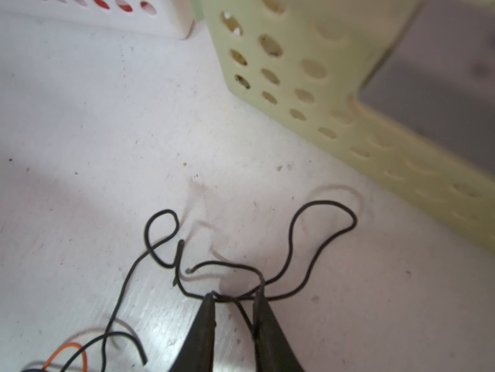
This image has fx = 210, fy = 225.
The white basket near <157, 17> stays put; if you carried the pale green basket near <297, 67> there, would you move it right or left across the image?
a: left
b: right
a
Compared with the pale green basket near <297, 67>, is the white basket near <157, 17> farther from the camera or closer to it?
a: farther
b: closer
a
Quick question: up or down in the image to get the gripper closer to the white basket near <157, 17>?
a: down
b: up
b
